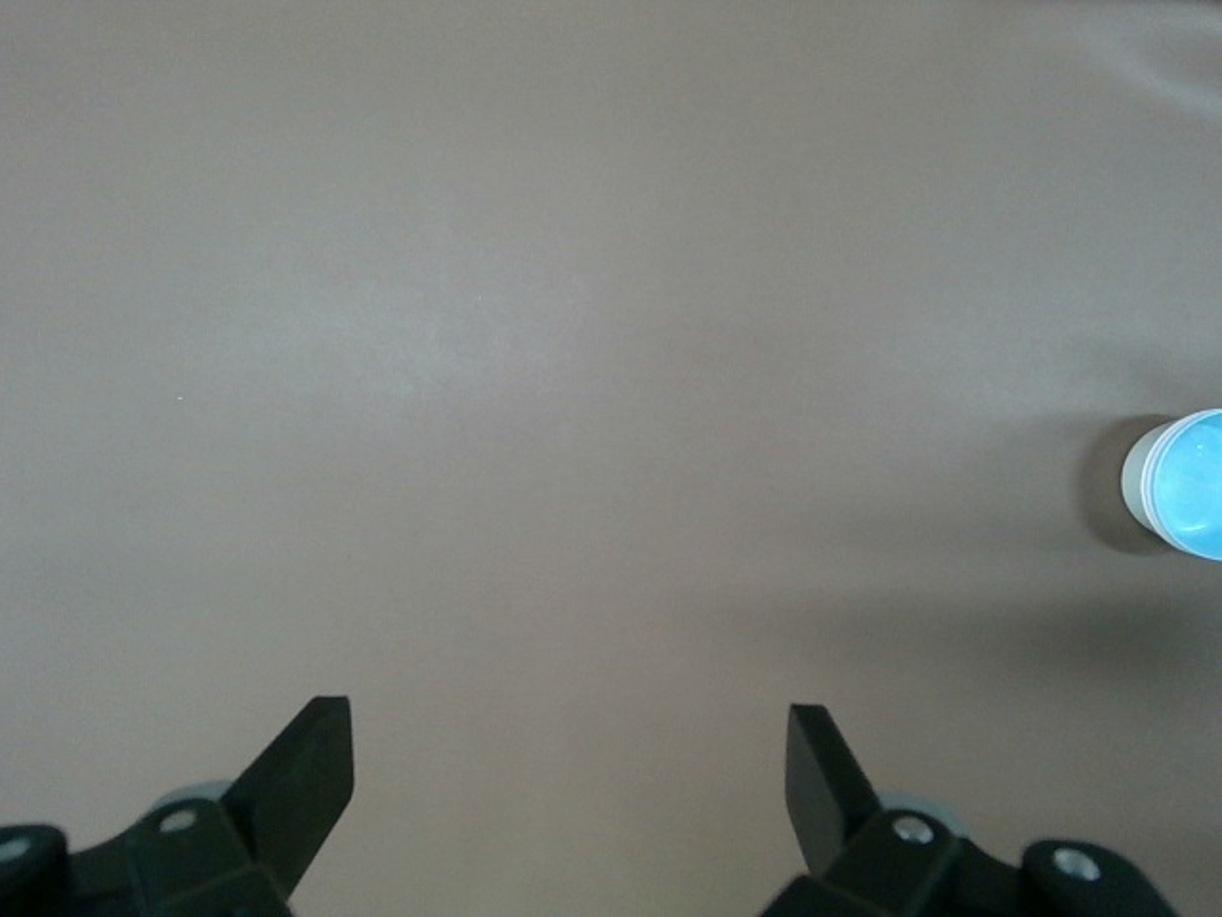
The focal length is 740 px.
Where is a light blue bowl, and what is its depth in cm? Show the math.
Pixel: (1173, 467)
Opposite edges: (1172, 423), (1172, 545)
Apparent span = 545 - 423 = 122 px
Physical span ≈ 9.7 cm
Depth = focal length * physical span / apparent span = 740 * 9.7 / 122 = 58.8 cm
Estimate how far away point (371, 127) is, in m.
0.637
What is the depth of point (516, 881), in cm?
67.4
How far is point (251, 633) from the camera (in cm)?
67.0
